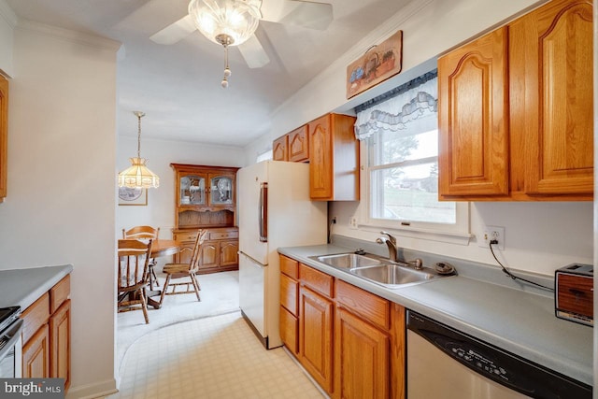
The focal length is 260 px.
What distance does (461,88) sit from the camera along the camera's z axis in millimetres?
1269

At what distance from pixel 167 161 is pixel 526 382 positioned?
17.3 ft

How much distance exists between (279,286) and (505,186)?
186 centimetres

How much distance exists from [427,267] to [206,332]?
86.2 inches

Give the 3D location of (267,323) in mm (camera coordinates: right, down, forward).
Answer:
(-280, 1111, 2357)

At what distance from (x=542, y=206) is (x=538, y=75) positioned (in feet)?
1.97

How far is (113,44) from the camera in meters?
1.82

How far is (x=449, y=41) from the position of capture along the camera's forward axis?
134cm

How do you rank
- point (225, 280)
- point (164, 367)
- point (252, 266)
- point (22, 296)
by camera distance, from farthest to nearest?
point (225, 280) → point (252, 266) → point (164, 367) → point (22, 296)

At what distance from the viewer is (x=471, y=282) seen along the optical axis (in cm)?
140

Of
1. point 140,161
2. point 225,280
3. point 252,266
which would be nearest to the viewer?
point 252,266

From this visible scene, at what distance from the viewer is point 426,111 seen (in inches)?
69.1

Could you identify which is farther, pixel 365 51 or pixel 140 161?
pixel 140 161

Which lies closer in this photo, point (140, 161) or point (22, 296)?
point (22, 296)

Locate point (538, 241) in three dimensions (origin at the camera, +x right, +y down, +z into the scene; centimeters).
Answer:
(113, 20, 125)

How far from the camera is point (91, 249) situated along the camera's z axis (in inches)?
70.3

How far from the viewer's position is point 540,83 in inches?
39.6

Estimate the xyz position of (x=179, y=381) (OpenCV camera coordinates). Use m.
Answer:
(-0.87, 1.33, 1.93)

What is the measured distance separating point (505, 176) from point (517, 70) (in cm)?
43

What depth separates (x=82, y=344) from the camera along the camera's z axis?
1.77 m

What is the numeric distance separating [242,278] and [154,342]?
3.16ft

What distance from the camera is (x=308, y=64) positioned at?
2.13 metres

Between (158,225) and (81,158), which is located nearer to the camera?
(81,158)
